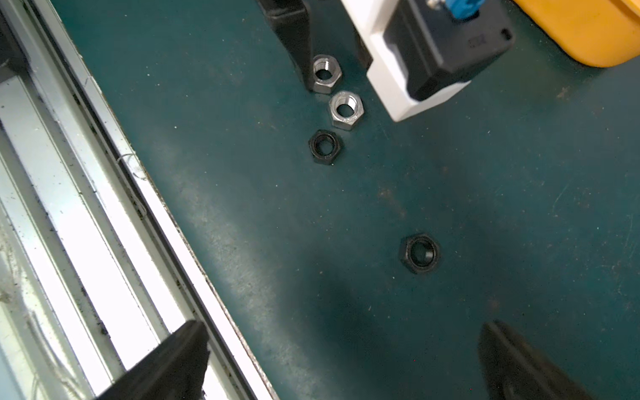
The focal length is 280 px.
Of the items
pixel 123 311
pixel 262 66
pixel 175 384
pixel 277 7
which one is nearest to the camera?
pixel 175 384

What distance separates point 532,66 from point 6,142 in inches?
15.91

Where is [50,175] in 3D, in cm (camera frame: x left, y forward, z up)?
(17.7, 20.0, 1.6)

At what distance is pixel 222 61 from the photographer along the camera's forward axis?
21.9cm

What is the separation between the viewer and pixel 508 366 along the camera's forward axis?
81 millimetres

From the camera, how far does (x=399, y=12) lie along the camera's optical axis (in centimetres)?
8.8

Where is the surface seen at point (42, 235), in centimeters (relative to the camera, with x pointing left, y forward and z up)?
(17.3, 19.3, -2.0)

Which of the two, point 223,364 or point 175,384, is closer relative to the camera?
point 175,384

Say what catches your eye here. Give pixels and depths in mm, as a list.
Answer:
- tabletop (583,237): 209 mm

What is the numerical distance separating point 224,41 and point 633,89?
14.21 inches

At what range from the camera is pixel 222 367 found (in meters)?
0.19

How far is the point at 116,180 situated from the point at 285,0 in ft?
0.52

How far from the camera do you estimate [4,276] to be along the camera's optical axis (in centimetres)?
18.8

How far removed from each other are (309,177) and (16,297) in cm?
18.6

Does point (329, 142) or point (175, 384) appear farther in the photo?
point (329, 142)

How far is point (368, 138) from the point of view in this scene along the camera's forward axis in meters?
0.21

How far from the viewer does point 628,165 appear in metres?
0.22

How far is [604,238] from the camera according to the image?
8.24 inches
